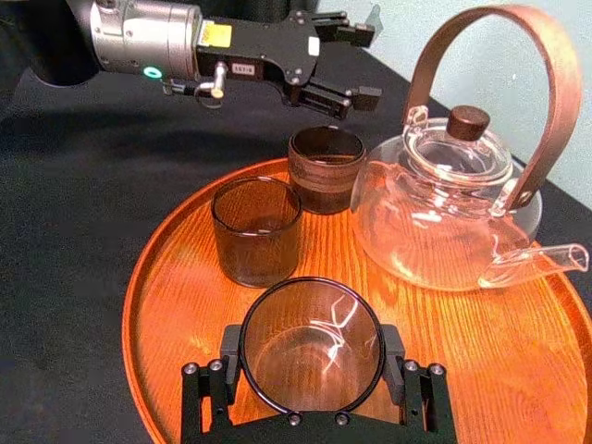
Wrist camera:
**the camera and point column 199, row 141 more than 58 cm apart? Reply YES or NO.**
NO

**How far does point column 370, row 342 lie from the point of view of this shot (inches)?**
7.0 in

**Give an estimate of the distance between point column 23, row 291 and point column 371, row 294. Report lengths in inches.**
10.5 in

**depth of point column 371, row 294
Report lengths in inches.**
11.1 in

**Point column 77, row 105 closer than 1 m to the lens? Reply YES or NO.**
YES

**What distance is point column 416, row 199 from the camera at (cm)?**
25.8 cm

